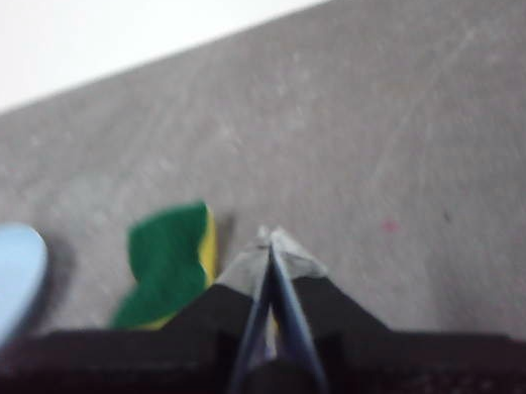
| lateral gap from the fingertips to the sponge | left by 7.1 centimeters |
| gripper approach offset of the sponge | 16.9 centimeters |
